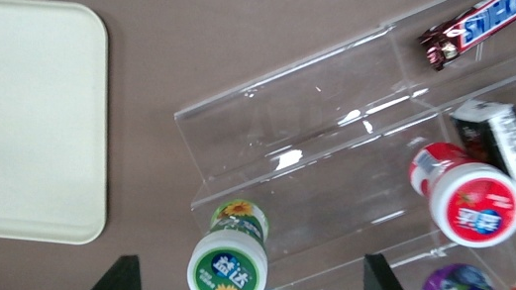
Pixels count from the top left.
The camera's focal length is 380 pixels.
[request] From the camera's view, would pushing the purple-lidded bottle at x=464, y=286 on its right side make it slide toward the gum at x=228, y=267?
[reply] Yes
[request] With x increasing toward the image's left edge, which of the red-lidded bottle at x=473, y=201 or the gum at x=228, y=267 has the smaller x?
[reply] The red-lidded bottle
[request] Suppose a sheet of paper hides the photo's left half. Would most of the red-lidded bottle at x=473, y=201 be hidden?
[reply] No
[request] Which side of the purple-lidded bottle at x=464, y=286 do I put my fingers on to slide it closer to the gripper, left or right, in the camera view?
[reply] Right
